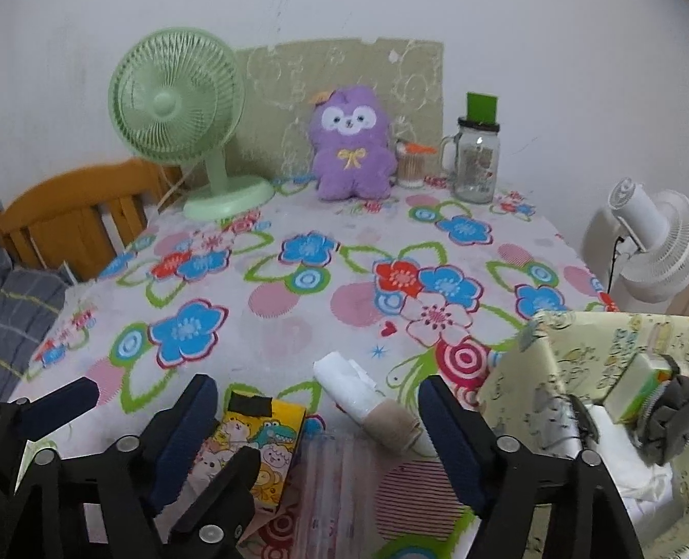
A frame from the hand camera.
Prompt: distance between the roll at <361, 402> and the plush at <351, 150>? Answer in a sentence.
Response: It comes to 400 millimetres.

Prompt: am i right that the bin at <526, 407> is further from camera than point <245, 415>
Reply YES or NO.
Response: NO

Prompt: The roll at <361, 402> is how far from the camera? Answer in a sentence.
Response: The depth is 198 millimetres.

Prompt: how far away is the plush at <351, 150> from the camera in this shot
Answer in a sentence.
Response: Its depth is about 477 millimetres.

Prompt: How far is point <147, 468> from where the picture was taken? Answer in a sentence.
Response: Its depth is about 60 millimetres.

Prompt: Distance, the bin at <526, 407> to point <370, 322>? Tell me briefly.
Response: approx 172 millimetres

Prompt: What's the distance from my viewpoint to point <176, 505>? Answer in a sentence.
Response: The camera is 147 millimetres from point <176, 505>.

